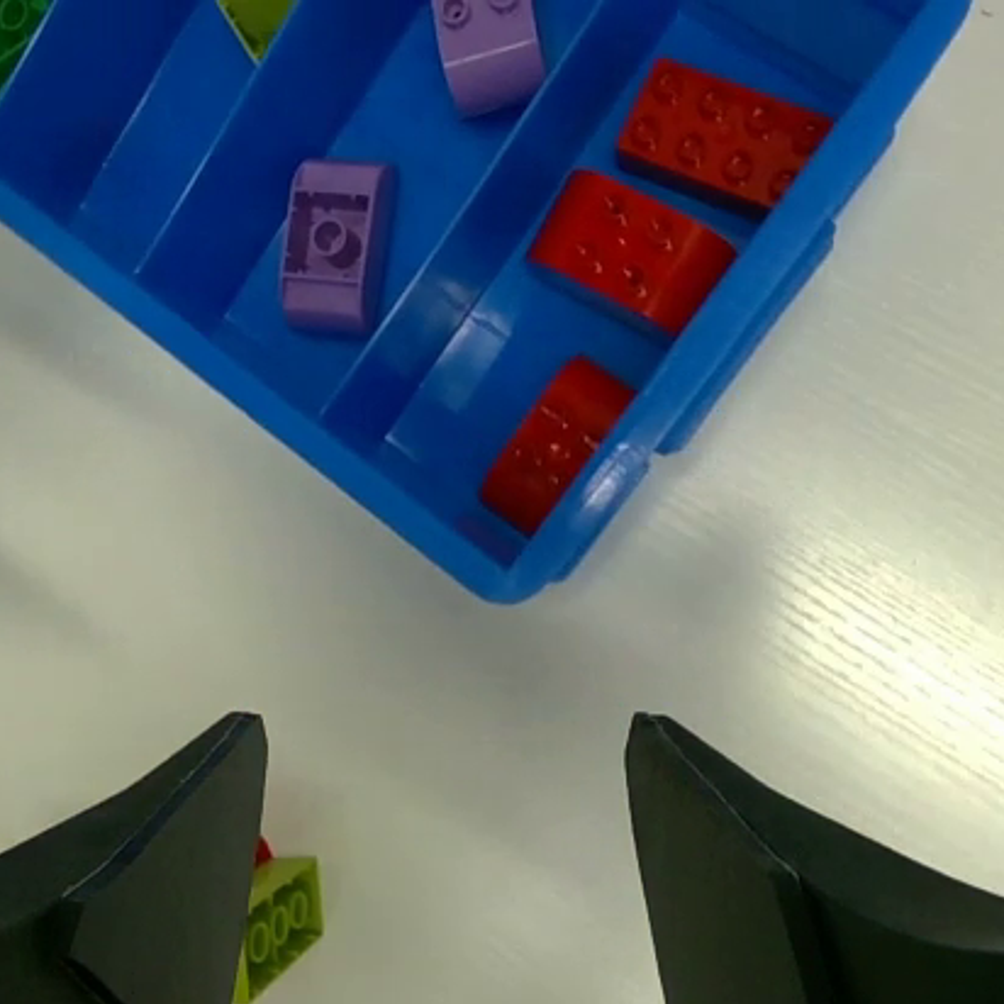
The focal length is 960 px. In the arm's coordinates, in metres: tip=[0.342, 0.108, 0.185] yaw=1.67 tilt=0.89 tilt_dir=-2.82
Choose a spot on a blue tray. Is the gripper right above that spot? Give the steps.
Blue tray: pixel (137, 147)
Going straight down, the gripper lands at: (597, 660)
Gap right in the image ≈ -0.179 m
Gap up in the image ≈ 0.203 m
Image right, in the arm's axes = (cos(yaw), sin(yaw)) = (cos(1.67), sin(1.67)) = (-0.099, 0.995)
Image up, in the arm's axes = (-sin(yaw), cos(yaw)) = (-0.995, -0.099)
Move = gap right * image right + gap up * image up = -0.179 * (-0.099, 0.995) + 0.203 * (-0.995, -0.099) = (-0.184, -0.198) m
New position = tip + move = (0.342, 0.108) + (-0.184, -0.198) = (0.158, -0.090) m
Distance to move = sqrt((-0.184)^2 + (-0.198)^2) = 0.270 m
Lined up (within 0.02 m)? 0.270 >= 0.02, so no
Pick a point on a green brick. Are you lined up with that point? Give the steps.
Green brick: pixel (283, 902)
Going straight down, the gripper lands at: (597, 660)
Gap right in the image ≈ -0.111 m
Gap up in the image ≈ -0.087 m
Image right, in the arm's axes = (cos(yaw), sin(yaw)) = (cos(1.67), sin(1.67)) = (-0.099, 0.995)
Image up, in the arm's axes = (-sin(yaw), cos(yaw)) = (-0.995, -0.099)
Move = gap right * image right + gap up * image up = -0.111 * (-0.099, 0.995) + (-0.087) * (-0.995, -0.099) = (0.098, -0.102) m
New position = tip + move = (0.342, 0.108) + (0.098, -0.102) = (0.440, 0.006) m
Distance to move = sqrt(0.098^2 + (-0.102)^2) = 0.141 m
Lined up (within 0.02 m)? 0.141 >= 0.02, so no
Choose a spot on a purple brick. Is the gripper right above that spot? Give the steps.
Purple brick: pixel (342, 201)
Going straight down, the gripper lands at: (597, 660)
Gap right in the image ≈ -0.084 m
Gap up in the image ≈ 0.162 m
Image right, in the arm's axes = (cos(yaw), sin(yaw)) = (cos(1.67), sin(1.67)) = (-0.099, 0.995)
Image up, in the arm's axes = (-sin(yaw), cos(yaw)) = (-0.995, -0.099)
Move = gap right * image right + gap up * image up = -0.084 * (-0.099, 0.995) + 0.162 * (-0.995, -0.099) = (-0.153, -0.100) m
New position = tip + move = (0.342, 0.108) + (-0.153, -0.100) = (0.189, 0.008) m
Distance to move = sqrt((-0.153)^2 + (-0.100)^2) = 0.183 m
Lined up (within 0.02 m)? 0.183 >= 0.02, so no
